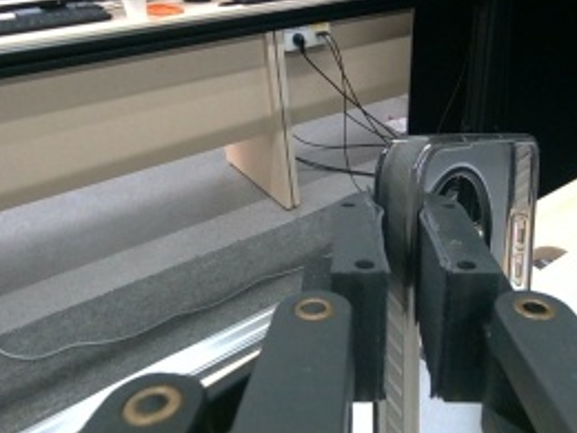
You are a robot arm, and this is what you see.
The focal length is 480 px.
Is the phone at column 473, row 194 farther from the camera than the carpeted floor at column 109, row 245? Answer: no
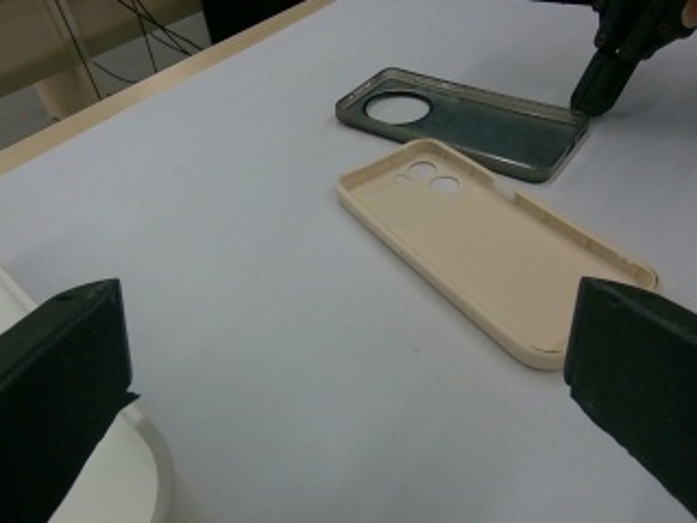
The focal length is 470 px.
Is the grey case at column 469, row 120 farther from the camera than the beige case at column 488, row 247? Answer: yes
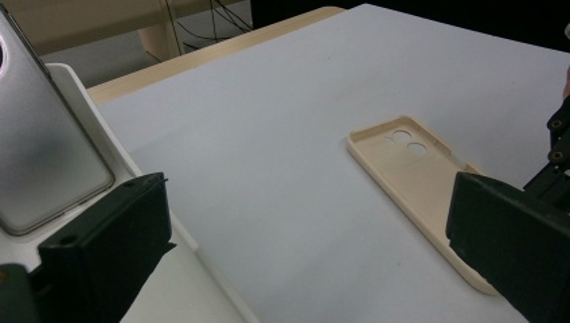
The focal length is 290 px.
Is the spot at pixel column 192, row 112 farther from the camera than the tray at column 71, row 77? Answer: yes
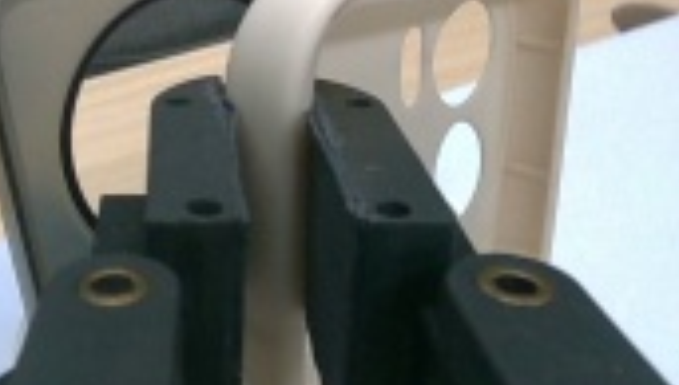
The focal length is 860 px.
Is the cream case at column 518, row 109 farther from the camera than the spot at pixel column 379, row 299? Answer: yes
